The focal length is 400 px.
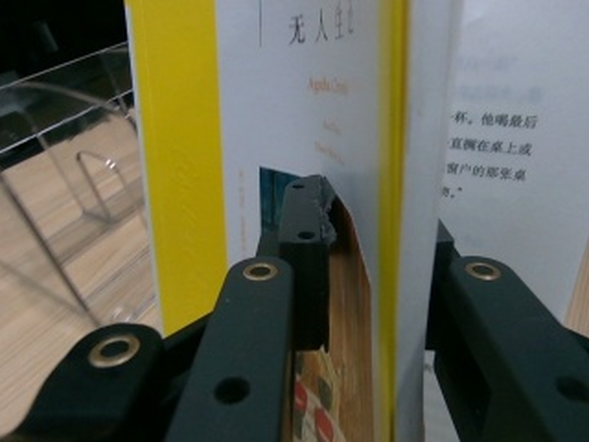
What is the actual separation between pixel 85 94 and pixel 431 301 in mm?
369

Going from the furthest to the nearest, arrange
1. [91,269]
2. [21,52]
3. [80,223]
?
[21,52], [80,223], [91,269]

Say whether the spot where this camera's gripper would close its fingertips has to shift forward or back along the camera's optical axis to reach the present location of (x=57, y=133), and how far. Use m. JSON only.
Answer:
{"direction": "forward", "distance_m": 0.236}

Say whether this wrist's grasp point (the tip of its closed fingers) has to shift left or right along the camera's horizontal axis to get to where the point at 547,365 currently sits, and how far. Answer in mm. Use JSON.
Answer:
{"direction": "right", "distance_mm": 17}

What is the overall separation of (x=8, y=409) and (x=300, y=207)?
0.804 ft

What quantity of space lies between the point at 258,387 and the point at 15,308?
0.321 meters

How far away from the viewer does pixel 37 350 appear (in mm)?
269

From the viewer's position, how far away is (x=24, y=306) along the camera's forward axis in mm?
302

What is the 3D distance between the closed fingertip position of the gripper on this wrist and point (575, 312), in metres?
0.205

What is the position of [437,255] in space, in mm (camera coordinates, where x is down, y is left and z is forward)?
(7, -29, 81)

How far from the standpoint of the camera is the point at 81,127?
0.365m

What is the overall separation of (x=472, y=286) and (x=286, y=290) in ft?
0.110

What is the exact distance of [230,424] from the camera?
0.047m

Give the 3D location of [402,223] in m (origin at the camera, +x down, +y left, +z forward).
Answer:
(0.000, -0.019, 0.068)

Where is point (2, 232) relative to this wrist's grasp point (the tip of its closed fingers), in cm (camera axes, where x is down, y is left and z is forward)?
(0.5, 19.1, 13.9)

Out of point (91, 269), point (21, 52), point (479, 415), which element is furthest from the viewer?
point (21, 52)

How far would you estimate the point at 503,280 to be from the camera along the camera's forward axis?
0.072 m

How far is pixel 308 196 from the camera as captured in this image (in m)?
0.100

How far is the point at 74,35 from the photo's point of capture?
1.701 m

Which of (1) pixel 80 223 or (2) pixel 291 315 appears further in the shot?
(1) pixel 80 223

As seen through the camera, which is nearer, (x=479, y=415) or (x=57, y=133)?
(x=479, y=415)

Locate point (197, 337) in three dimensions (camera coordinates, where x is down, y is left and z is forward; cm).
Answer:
(2.1, 1.7, 7.4)

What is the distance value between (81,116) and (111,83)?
1.57 inches

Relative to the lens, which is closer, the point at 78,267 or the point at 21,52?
the point at 78,267

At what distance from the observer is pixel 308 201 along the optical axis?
0.098 metres

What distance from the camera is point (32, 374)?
25.5 cm
